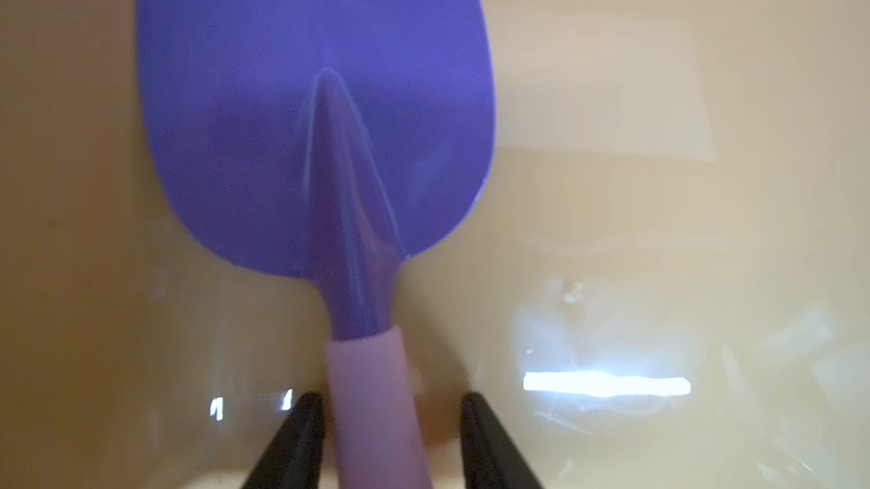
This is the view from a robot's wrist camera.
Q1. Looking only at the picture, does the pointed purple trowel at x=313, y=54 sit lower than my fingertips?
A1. No.

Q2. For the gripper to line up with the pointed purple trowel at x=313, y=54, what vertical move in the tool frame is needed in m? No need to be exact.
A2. Approximately 0.07 meters up.

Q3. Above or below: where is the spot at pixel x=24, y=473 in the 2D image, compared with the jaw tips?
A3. The spot at pixel x=24, y=473 appears below the jaw tips in the 2D image.

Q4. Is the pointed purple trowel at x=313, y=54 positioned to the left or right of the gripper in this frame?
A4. Going by the photo, left.

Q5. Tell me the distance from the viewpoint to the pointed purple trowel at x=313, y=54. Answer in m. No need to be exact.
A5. It's roughly 0.08 meters from the lens.

